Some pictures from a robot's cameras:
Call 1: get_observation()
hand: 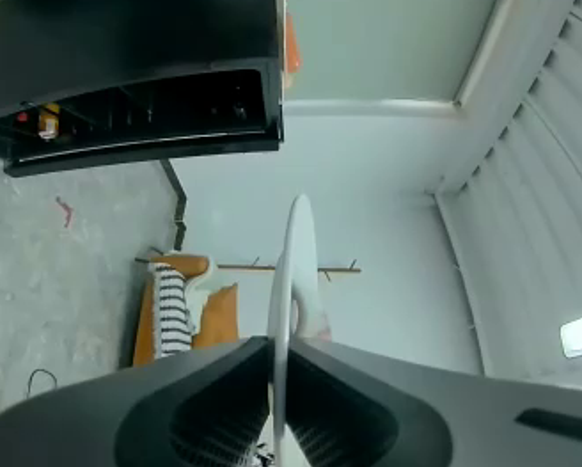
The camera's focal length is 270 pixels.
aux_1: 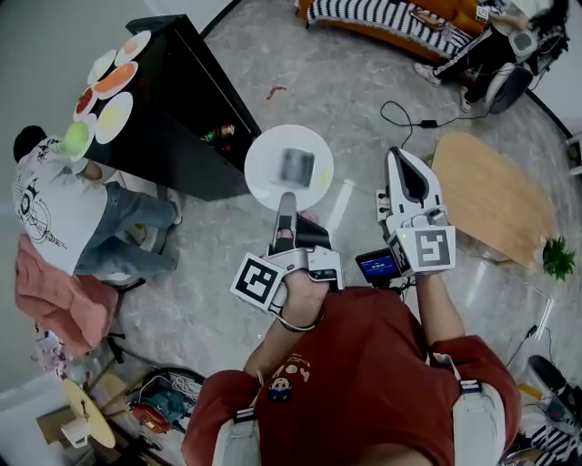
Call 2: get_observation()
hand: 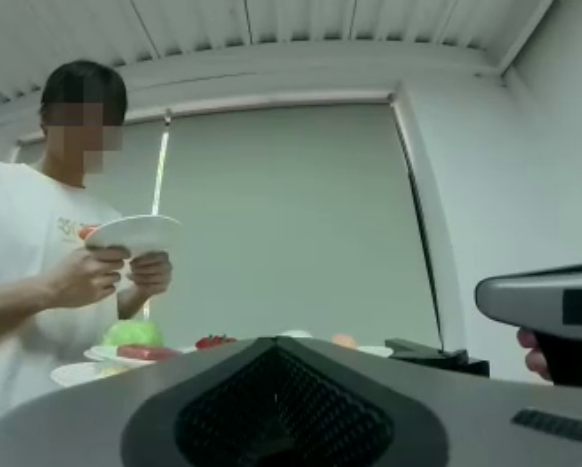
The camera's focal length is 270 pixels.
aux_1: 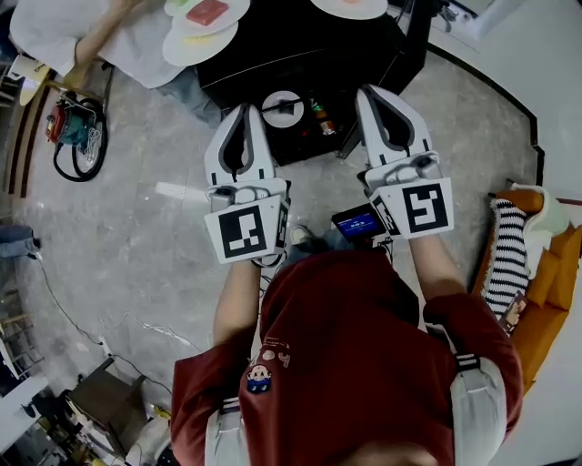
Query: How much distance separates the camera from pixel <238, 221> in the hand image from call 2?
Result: Roughly 1.62 m
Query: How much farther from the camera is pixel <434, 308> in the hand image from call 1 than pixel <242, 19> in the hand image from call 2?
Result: 0.73 m
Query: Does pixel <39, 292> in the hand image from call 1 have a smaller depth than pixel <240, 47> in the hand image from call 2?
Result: Yes
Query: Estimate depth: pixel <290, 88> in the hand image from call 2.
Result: Roughly 1.72 m
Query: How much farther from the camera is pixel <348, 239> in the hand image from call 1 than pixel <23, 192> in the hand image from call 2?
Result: 2.04 m
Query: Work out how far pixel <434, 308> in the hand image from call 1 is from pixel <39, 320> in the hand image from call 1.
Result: Roughly 2.61 m
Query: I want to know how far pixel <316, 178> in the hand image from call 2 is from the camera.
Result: Roughly 1.68 m
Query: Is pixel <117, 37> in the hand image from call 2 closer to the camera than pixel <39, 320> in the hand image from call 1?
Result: No
